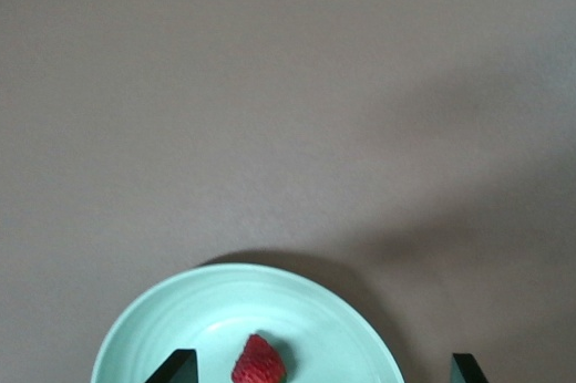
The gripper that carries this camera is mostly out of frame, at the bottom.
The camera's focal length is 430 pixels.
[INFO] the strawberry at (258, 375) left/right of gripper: left
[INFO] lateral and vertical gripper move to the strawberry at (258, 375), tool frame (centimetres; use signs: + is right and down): -4, 4
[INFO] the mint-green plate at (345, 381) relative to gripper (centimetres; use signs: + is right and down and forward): 1, 5, 10
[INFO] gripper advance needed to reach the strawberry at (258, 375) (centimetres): 8
